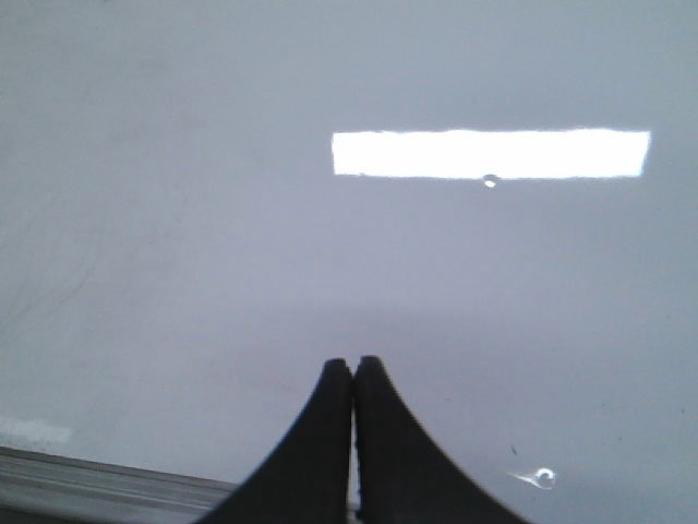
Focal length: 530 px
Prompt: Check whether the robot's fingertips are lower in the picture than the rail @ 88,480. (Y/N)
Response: N

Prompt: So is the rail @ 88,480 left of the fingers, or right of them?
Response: Left

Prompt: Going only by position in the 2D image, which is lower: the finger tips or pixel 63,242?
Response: The finger tips

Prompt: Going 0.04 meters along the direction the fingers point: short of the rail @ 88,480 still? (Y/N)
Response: Y

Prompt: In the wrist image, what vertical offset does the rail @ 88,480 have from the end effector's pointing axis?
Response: Down: 0.076 meters

